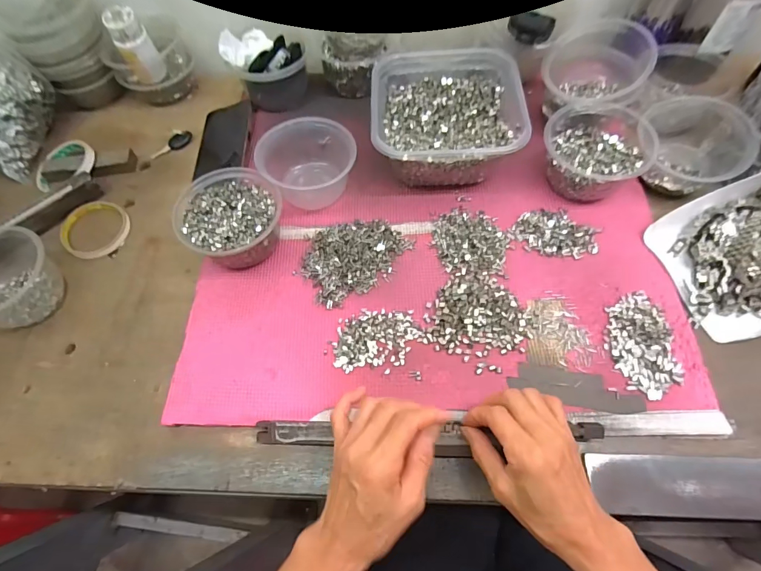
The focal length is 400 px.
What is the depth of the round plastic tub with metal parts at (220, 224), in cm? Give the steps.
Endpoints: (172, 218), (280, 218)
Real size: about 12.4 cm
Size in pixels = 280 - 172 = 108 px
Depth = focal length * real size / size in pixels = 400 * 12.4 / 108 = 45.9 cm
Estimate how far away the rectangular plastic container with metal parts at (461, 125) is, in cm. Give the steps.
Endpoints: (370, 119), (530, 119)
Real size: about 20.1 cm
Size in pixels = 530 - 370 = 160 px
Depth = focal length * real size / size in pixels = 400 * 20.1 / 160 = 50.3 cm
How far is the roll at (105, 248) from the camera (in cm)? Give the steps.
Endpoints: (59, 228), (131, 228)
Real size: about 9.1 cm
Size in pixels = 131 - 59 = 72 px
Depth = focal length * real size / size in pixels = 400 * 9.1 / 72 = 50.6 cm
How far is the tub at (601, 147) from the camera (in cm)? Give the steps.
Endpoints: (545, 147), (658, 147)
Real size: about 13.3 cm
Size in pixels = 658 - 545 = 113 px
Depth = focal length * real size / size in pixels = 400 * 13.3 / 113 = 47.1 cm
